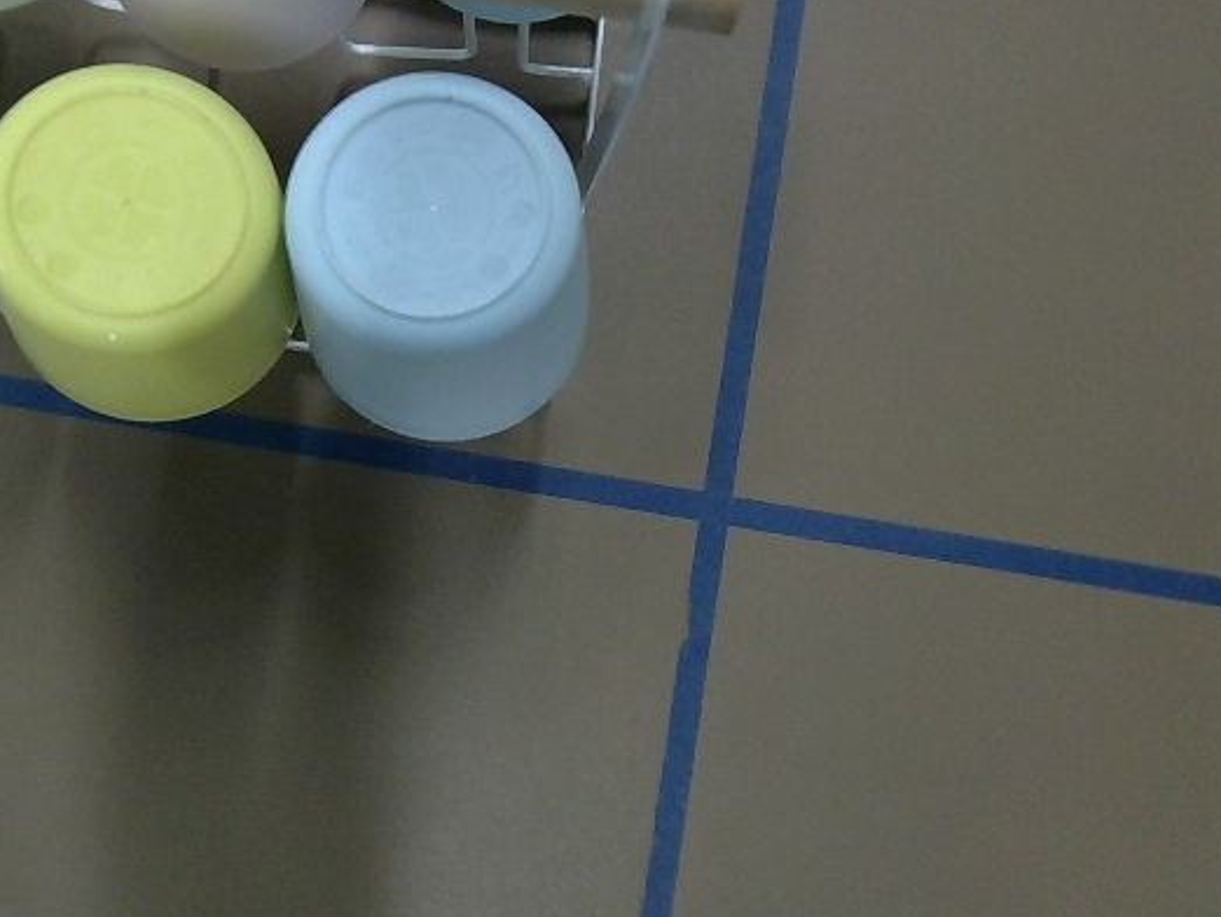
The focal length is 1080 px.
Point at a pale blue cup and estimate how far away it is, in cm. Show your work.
Pixel: (431, 211)
Opposite edges: (295, 285), (584, 227)
Size in pixels = sqrt((584 - 295)^2 + (285 - 227)^2) = 295 px
Real size ≈ 5.7 cm
Distance = focal length * real size / size in pixels = 1080 * 5.7 / 295 = 20.9 cm
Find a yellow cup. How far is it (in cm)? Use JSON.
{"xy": [125, 197], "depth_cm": 20.9}
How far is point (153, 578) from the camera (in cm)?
35.4
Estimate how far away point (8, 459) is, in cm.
35.6
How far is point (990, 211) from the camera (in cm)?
37.2
